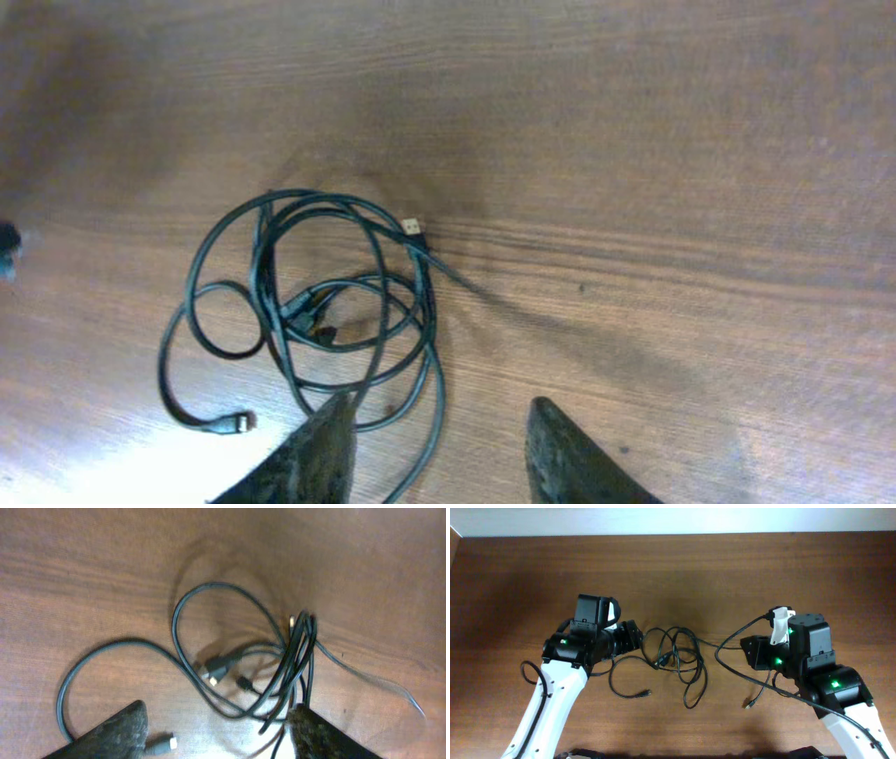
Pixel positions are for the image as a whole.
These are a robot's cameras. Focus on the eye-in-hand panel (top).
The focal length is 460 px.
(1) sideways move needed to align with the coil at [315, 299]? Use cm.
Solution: Estimate: 10.6cm left.
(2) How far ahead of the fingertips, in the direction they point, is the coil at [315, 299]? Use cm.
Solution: Close to 24.8cm.
